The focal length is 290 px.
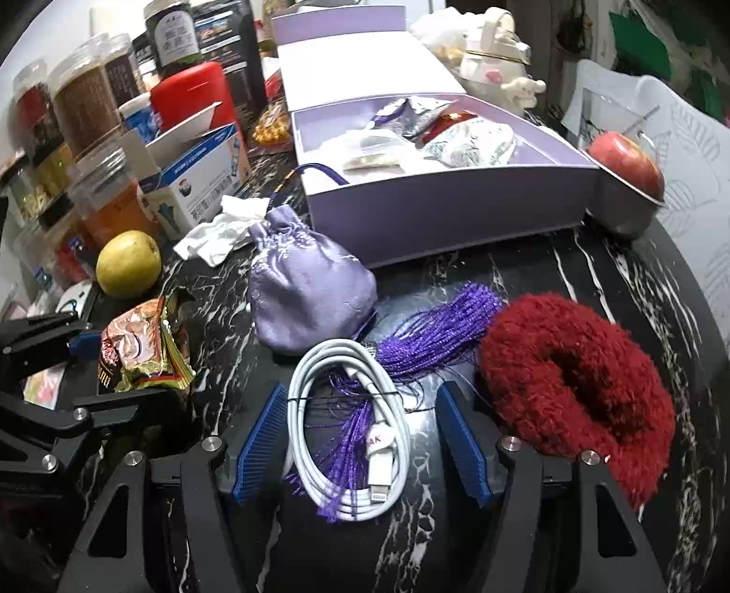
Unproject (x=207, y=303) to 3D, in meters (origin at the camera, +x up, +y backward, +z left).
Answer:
(-0.004, -0.174, 0.106)

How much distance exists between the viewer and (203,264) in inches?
7.91

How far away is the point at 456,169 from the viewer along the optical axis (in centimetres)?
14.0

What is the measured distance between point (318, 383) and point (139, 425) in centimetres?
8.7

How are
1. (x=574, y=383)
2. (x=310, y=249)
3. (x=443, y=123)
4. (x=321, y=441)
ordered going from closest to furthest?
(x=574, y=383) < (x=321, y=441) < (x=310, y=249) < (x=443, y=123)

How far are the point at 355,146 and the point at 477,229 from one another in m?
0.131

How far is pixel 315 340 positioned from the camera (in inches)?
5.11

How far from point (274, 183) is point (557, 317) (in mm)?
275

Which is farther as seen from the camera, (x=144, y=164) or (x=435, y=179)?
(x=144, y=164)

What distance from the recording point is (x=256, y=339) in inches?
5.96

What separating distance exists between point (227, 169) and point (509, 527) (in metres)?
0.322

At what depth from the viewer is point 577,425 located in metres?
0.067

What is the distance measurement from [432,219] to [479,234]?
0.132ft

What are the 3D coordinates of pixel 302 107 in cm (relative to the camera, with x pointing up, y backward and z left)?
(21.5, -27.3, 6.9)

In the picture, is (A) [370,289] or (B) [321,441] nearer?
(B) [321,441]

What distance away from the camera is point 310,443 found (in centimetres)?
11.3

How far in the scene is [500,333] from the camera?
94 millimetres

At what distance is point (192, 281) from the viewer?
19.0cm

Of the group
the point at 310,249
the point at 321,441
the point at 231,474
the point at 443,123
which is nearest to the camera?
the point at 231,474

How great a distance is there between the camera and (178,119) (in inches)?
8.76

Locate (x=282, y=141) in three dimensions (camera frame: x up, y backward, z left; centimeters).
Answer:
(19.5, -31.5, 10.2)

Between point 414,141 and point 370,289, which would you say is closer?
point 370,289

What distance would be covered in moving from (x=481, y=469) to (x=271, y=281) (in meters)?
0.112
